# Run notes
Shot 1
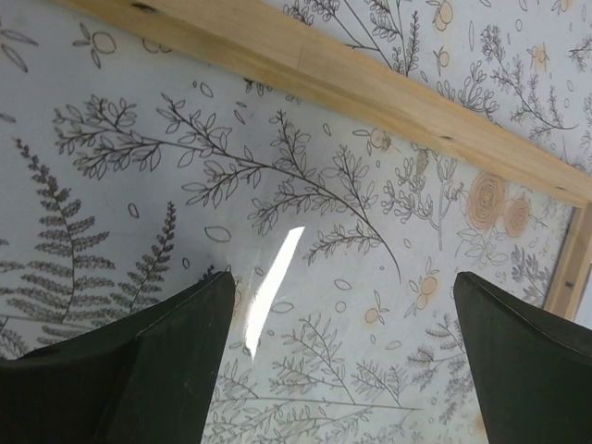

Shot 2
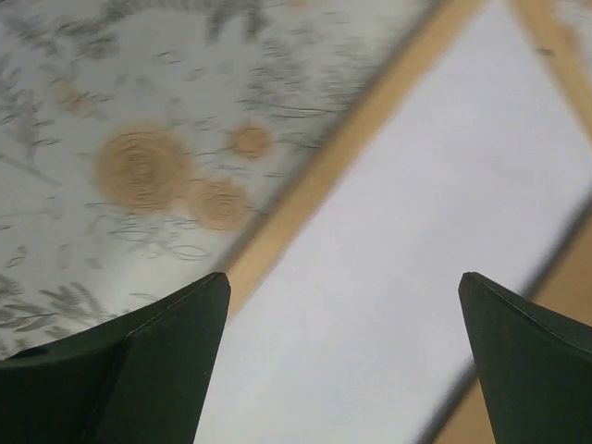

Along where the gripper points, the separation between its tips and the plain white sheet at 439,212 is 106 mm.
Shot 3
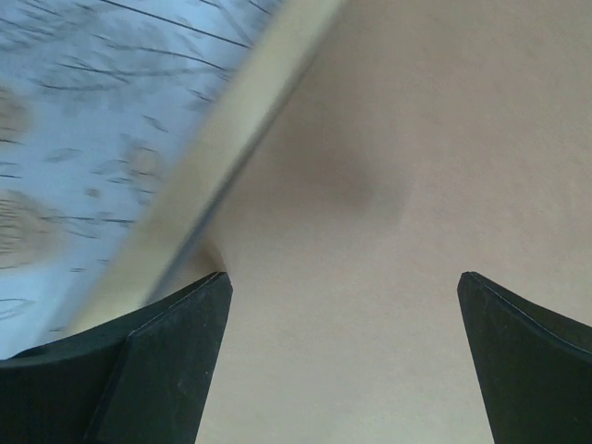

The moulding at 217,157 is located 66 mm from the end effector's fingertips.
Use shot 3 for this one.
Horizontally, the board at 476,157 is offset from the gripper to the right.
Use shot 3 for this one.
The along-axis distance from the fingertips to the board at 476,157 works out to 76 mm.
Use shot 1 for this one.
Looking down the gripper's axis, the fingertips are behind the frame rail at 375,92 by 57 mm.
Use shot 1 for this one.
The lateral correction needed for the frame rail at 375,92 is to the right.
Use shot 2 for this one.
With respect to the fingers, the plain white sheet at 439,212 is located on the right.
